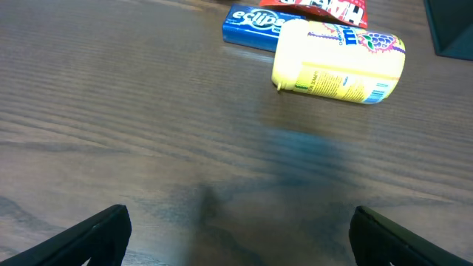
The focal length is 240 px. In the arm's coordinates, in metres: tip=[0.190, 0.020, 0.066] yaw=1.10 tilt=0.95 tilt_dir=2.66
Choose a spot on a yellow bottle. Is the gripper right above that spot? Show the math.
Yellow bottle: pixel (338, 62)
Where the gripper would land: (235, 237)
Offset right in the picture ≈ 0.074 m
Offset up in the picture ≈ 0.113 m
Picture right, in the arm's axes = (cos(yaw), sin(yaw)) = (cos(1.10), sin(1.10)) = (0.454, 0.891)
Picture up, in the arm's axes = (-sin(yaw), cos(yaw)) = (-0.891, 0.454)
Move = offset right × picture right + offset up × picture up = 0.074 × (0.454, 0.891) + 0.113 × (-0.891, 0.454) = (-0.067, 0.117) m
Target = tip + move = (0.190, 0.020) + (-0.067, 0.117) = (0.123, 0.137) m
Distance to move = √((-0.067)² + 0.117²) = 0.135 m
Lined up (within 0.02 m)? 0.135 ≥ 0.02, so no
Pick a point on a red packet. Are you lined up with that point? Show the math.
Red packet: pixel (347, 10)
Where the gripper would land: (235, 237)
Offset right in the picture ≈ 0.113 m
Offset up in the picture ≈ 0.214 m
Picture right, in the arm's axes = (cos(yaw), sin(yaw)) = (cos(1.10), sin(1.10)) = (0.454, 0.891)
Picture up, in the arm's axes = (-sin(yaw), cos(yaw)) = (-0.891, 0.454)
Move = offset right × picture right + offset up × picture up = 0.113 × (0.454, 0.891) + 0.214 × (-0.891, 0.454) = (-0.139, 0.198) m
Target = tip + move = (0.190, 0.020) + (-0.139, 0.198) = (0.051, 0.218) m
Distance to move = √((-0.139)² + 0.198²) = 0.242 m
Lined up (within 0.02 m)? 0.242 ≥ 0.02, so no
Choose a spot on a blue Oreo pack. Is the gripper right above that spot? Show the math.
Blue Oreo pack: pixel (252, 24)
Where the gripper would land: (235, 237)
Offset right in the picture ≈ 0.014 m
Offset up in the picture ≈ 0.186 m
Picture right, in the arm's axes = (cos(yaw), sin(yaw)) = (cos(1.10), sin(1.10)) = (0.454, 0.891)
Picture up, in the arm's axes = (-sin(yaw), cos(yaw)) = (-0.891, 0.454)
Move = offset right × picture right + offset up × picture up = 0.014 × (0.454, 0.891) + 0.186 × (-0.891, 0.454) = (-0.159, 0.097) m
Target = tip + move = (0.190, 0.020) + (-0.159, 0.097) = (0.031, 0.117) m
Distance to move = √((-0.159)² + 0.097²) = 0.186 m
Lined up (within 0.02 m)? 0.186 ≥ 0.02, so no
